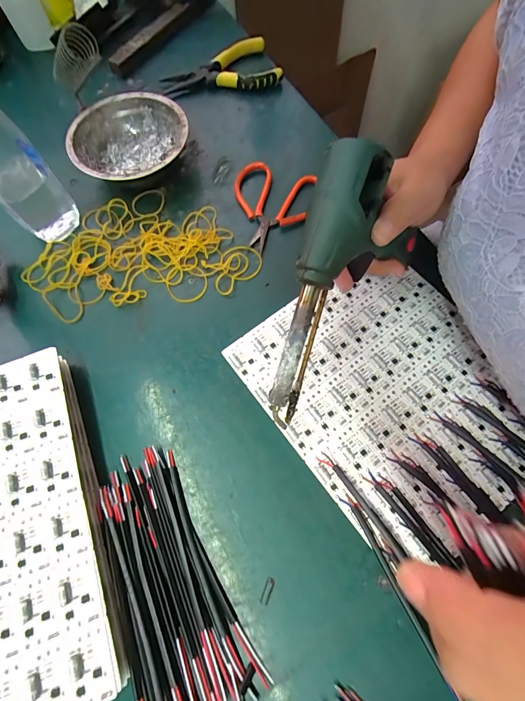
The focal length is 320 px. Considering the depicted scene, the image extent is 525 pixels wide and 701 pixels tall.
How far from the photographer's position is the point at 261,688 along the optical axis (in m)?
0.215

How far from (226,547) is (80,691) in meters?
0.111

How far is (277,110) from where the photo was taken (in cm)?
40.1

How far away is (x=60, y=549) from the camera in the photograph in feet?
0.717

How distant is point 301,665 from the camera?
22.0cm

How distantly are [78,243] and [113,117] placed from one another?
0.492ft

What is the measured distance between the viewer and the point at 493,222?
0.687 feet

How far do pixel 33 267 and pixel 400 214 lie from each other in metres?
0.349

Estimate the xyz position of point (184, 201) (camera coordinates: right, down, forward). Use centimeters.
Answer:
(-8.7, -16.7, 36.0)

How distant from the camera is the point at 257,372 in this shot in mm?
293

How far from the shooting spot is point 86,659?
197 mm

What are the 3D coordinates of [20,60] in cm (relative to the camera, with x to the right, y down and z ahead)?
(-31.1, -37.3, 41.6)

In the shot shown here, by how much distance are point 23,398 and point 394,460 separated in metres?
0.300

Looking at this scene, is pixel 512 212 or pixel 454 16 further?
pixel 454 16

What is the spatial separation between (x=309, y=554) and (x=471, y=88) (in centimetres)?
38.9

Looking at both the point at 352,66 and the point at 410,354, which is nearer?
the point at 410,354

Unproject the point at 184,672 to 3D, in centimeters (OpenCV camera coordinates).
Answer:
(-5.1, 21.3, 21.4)

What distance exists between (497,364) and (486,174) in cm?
12.8

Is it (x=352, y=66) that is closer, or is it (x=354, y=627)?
(x=354, y=627)

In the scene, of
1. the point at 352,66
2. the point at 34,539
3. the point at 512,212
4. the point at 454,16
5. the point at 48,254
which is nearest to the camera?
the point at 512,212

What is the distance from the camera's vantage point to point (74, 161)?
328 mm

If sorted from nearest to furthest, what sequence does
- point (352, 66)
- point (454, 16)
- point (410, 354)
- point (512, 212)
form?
point (512, 212) < point (410, 354) < point (352, 66) < point (454, 16)

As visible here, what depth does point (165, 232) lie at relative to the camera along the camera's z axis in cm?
34.4
